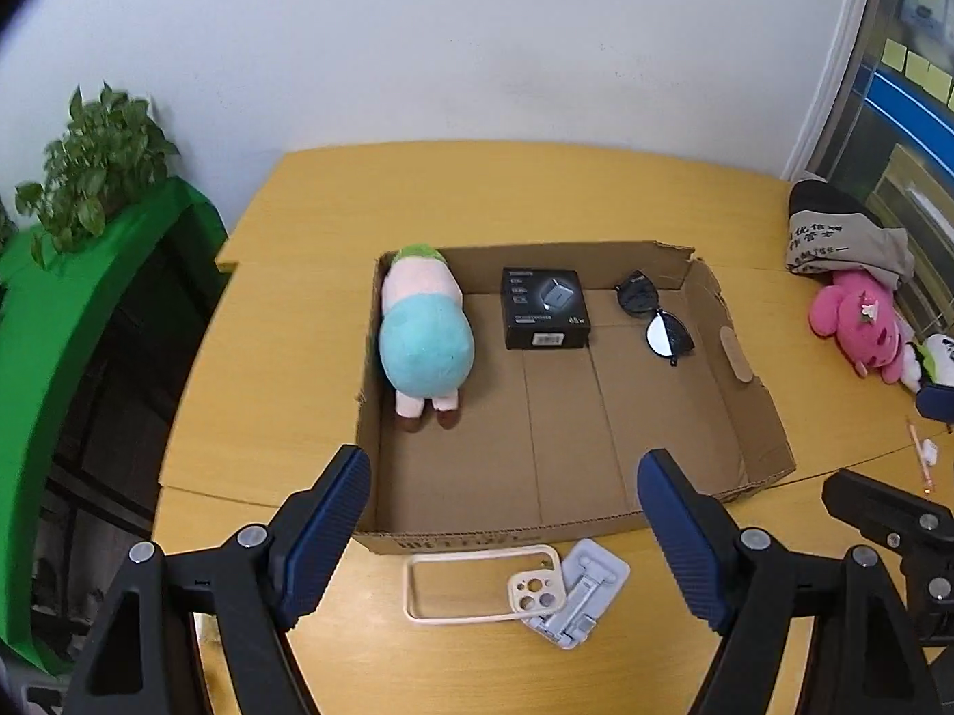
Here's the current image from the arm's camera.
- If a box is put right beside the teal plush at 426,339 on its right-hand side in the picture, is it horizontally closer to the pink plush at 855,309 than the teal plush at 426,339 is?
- yes
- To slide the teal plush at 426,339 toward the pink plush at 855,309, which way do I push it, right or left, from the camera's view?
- right
